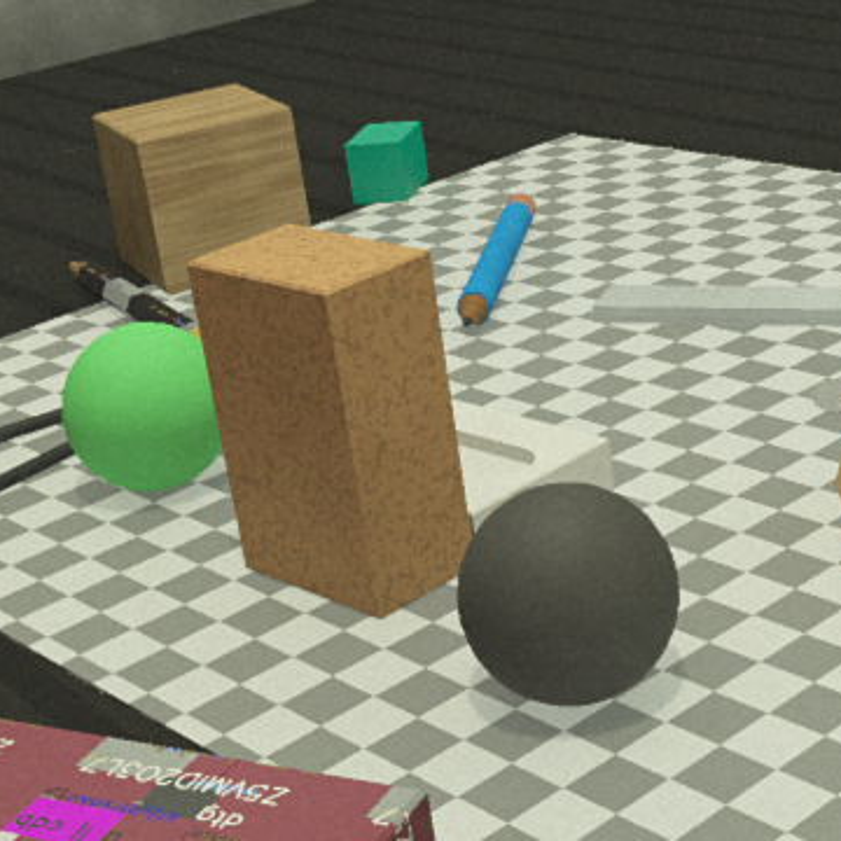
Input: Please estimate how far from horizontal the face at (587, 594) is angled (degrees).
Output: 64°
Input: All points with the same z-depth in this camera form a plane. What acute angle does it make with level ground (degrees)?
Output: 68°
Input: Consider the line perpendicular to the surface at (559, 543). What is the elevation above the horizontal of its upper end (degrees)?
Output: 54°
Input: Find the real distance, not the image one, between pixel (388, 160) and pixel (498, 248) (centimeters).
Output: 11.2 centimeters
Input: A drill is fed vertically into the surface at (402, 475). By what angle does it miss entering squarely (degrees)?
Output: 90°
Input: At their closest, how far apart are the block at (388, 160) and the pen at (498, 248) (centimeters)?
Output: 5.6 centimeters
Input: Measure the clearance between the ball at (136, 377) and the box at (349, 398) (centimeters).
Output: 3.8 centimeters
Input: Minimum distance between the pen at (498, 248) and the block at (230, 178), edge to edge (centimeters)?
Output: 6.3 centimeters
